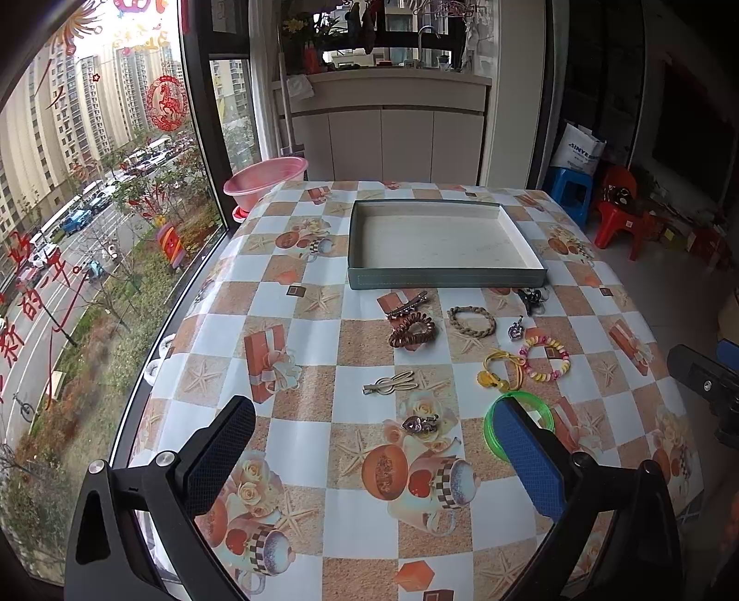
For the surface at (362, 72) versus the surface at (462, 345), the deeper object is the surface at (362, 72).
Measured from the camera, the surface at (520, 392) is two hundred sixty-one millimetres away.
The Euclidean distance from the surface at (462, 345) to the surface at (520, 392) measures eighty-nine millimetres.
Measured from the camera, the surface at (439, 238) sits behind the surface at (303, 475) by two hundred thirty-five millimetres.
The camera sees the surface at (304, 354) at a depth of three hundred sixteen millimetres.
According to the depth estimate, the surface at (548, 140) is one thousand one hundred thirty-three millimetres from the camera.
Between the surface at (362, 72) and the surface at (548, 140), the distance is one thousand sixty-three millimetres.
